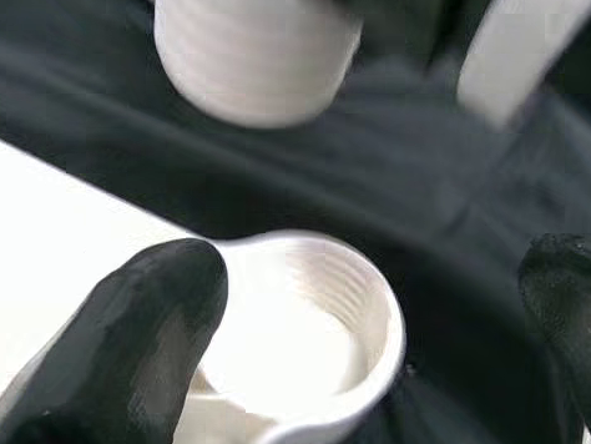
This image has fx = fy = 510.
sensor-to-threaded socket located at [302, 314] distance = 157 mm.
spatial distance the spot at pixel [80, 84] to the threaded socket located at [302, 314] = 127 mm.
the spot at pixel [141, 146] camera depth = 185 mm.
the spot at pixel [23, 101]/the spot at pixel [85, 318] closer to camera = The spot at pixel [85, 318].
